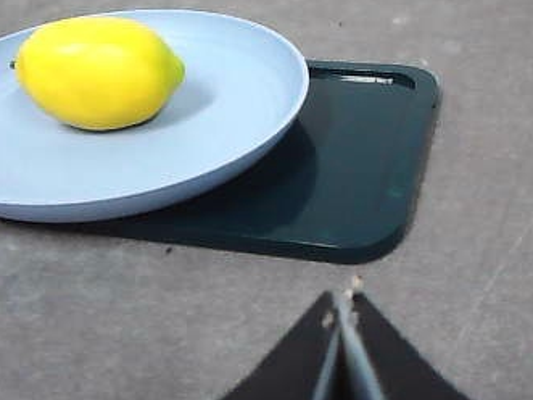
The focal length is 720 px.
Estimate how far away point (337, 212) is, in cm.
31.9
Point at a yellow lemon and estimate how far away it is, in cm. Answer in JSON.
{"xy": [94, 71], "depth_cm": 34.1}
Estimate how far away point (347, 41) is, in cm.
47.0
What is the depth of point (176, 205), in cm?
32.6
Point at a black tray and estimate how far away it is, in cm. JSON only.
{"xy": [330, 195], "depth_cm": 33.0}
